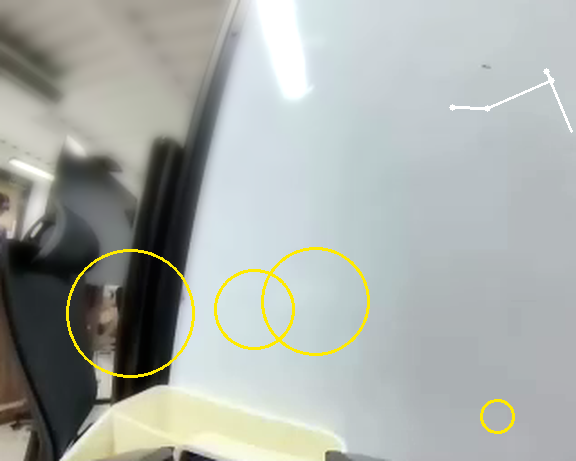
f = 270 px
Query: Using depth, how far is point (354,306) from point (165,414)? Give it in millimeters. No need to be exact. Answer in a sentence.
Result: The distance is about 133 mm.
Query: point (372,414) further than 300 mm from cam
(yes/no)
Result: no
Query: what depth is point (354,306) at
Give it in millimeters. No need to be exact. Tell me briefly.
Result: About 154 mm from the camera.
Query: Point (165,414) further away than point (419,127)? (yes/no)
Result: no
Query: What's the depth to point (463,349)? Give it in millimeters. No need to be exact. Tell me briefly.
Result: Approximately 139 mm.
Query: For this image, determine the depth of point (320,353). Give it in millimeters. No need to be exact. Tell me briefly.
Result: About 149 mm from the camera.
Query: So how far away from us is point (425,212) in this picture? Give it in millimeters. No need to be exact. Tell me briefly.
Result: 165 mm from the camera.
